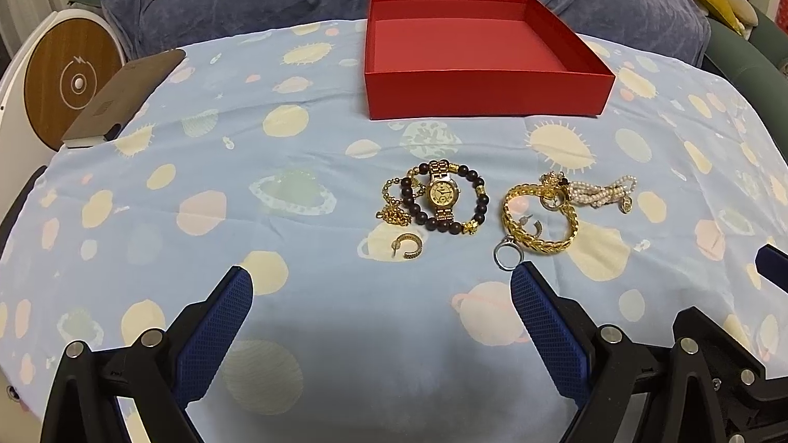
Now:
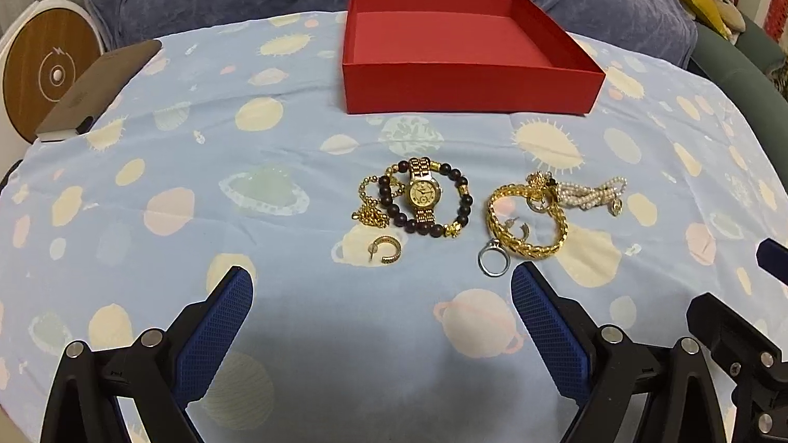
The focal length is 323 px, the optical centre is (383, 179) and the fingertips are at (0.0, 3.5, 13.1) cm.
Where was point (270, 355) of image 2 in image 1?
[296, 344]
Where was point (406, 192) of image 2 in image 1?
[426, 193]
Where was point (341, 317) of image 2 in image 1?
[365, 308]
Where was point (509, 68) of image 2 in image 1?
[523, 73]
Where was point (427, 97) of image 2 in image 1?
[445, 103]
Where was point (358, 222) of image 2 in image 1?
[382, 221]
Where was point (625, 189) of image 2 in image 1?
[634, 187]
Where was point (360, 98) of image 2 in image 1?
[382, 105]
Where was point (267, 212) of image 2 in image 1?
[296, 212]
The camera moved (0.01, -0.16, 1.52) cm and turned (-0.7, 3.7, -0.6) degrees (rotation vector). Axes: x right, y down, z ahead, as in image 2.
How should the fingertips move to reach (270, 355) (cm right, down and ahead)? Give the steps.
Same point in image 1: (296, 344)
Lens distortion: too large to triangulate
Depth by eye ≈ 14.5 cm
Right of the camera ≈ -6.0 cm
Down from the camera ≈ 9.3 cm
Offset = (right, down, depth) - fingertips = (-6.0, 9.3, 14.5) - (0.0, 3.5, 13.1) = (-6.0, 5.8, 1.4) cm
Between the fingers? no
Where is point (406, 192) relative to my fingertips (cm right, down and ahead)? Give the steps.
Same point in image 1: (426, 193)
Lens distortion: small
Corrected for the turn = (426, 193) rotated by (0.7, -3.7, 0.6) degrees = (405, 189)
Shift in y = 189 - 192 = -3 px, too small to triangulate
Depth by eye ≈ 20.0 cm
Right of the camera = (x - centre x) * depth / focal length = (406 - 383) * 20.0 / 323 = 1.4 cm
Down from the camera = (y - centre y) * depth / focal length = (192 - 179) * 20.0 / 323 = 0.8 cm
Offset = (right, down, depth) - fingertips = (1.4, 0.8, 20.0) - (0.0, 3.5, 13.1) = (1.4, -2.7, 6.9) cm
Between the fingers? no
